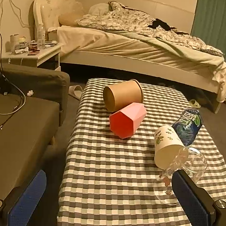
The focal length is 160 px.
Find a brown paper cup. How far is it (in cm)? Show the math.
Pixel: (123, 97)
Edges: (104, 101), (141, 89)
Apparent size = sqrt((141 - 104)^2 + (101 - 89)^2) = 39 px
True size ≈ 11.0 cm
Distance from the camera = focal length * true size / apparent size = 160 * 11.0 / 39 = 45.1 cm
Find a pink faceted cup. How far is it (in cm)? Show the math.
Pixel: (127, 120)
Edges: (122, 108), (135, 132)
Apparent size = sqrt((135 - 122)^2 + (132 - 108)^2) = 27 px
True size ≈ 5.9 cm
Distance from the camera = focal length * true size / apparent size = 160 * 5.9 / 27 = 35.0 cm
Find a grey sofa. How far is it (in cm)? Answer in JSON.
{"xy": [8, 138], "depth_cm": 58.2}
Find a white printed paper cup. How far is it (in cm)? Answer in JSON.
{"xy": [166, 146], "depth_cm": 28.7}
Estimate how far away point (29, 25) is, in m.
1.18
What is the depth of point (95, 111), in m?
0.44
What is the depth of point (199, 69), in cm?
134.0
